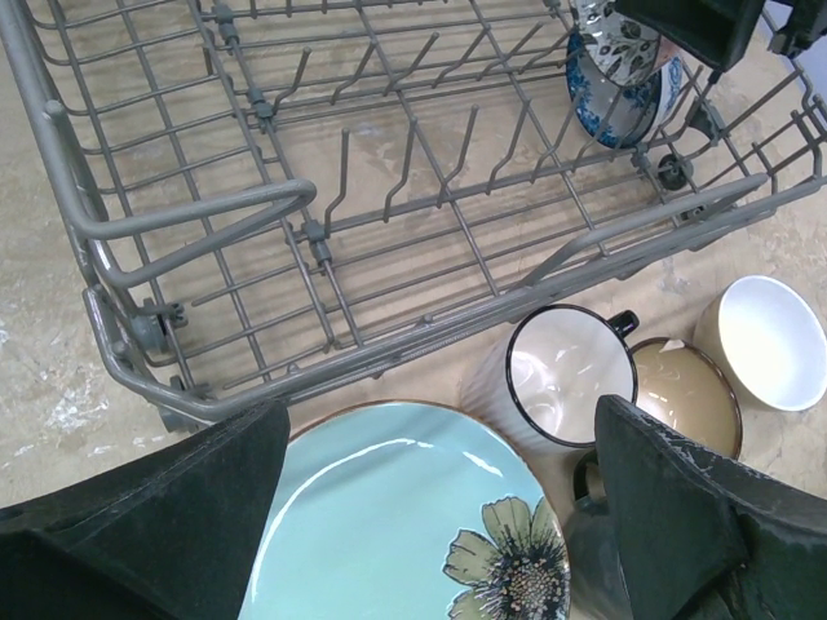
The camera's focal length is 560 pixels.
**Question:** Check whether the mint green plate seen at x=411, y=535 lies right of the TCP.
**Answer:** Nope.

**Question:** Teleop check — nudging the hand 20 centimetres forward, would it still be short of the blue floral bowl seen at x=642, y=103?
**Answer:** Yep.

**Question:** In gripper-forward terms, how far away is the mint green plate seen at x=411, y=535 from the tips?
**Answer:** 4.0 centimetres.

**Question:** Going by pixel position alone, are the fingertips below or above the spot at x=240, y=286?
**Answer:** Below.

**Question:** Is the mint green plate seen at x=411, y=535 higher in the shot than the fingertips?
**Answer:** Nope.

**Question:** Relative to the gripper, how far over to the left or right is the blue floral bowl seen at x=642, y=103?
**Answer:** Right: 14.9 centimetres.

